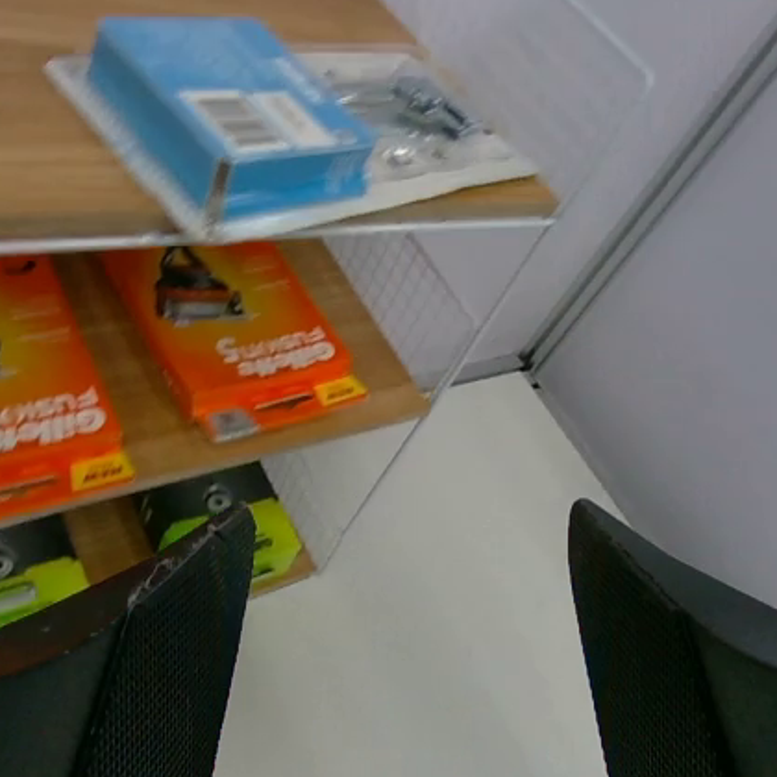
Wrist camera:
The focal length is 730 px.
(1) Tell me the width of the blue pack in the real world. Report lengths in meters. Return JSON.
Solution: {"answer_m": 0.092}
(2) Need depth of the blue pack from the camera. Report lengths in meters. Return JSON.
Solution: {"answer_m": 0.238}
